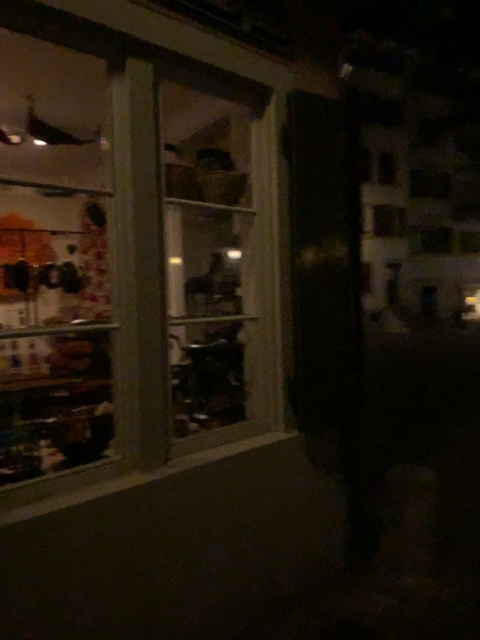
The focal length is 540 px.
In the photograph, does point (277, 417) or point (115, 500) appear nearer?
point (115, 500)

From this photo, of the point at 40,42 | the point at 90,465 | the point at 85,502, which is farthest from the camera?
the point at 40,42

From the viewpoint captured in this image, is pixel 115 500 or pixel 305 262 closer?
pixel 115 500

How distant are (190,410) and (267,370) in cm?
39

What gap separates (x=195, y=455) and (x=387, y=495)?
1171mm

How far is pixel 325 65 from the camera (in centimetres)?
266

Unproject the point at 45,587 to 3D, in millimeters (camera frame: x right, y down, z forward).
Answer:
(-582, 824, 1613)

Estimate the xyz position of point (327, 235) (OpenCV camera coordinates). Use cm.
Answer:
(41, -36, 249)

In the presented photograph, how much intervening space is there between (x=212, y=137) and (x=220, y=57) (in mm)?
1239

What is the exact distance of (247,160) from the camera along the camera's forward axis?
9.48 ft

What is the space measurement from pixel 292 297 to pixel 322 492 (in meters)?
0.96

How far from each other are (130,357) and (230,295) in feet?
2.59

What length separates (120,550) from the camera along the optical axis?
1798 mm

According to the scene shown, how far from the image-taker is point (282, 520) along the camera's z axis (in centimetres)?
239

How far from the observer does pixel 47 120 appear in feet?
10.4

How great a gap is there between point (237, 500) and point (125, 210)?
1.23 metres

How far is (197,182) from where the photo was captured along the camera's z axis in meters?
2.28

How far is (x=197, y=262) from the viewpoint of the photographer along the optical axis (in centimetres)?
356

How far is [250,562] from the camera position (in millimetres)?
2252

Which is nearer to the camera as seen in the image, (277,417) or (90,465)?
(90,465)

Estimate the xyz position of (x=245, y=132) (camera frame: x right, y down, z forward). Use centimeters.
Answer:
(3, -99, 294)

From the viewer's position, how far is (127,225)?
1.94 m

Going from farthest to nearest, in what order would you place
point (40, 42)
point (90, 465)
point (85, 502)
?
point (40, 42) → point (90, 465) → point (85, 502)
